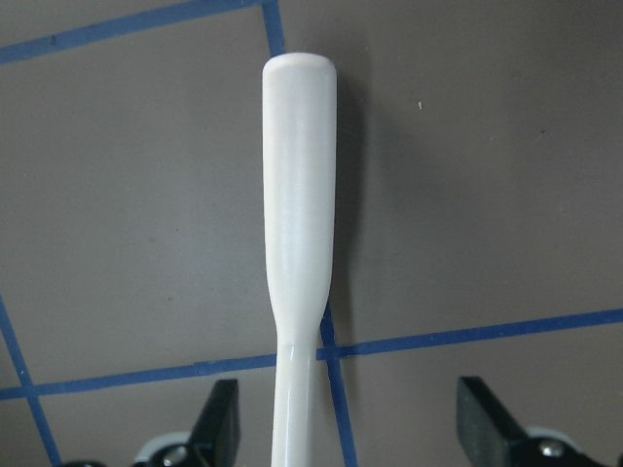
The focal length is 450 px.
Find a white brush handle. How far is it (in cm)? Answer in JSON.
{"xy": [299, 87], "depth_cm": 22.3}
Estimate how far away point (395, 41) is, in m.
0.268
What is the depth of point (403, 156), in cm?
28.5
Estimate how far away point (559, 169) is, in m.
0.280
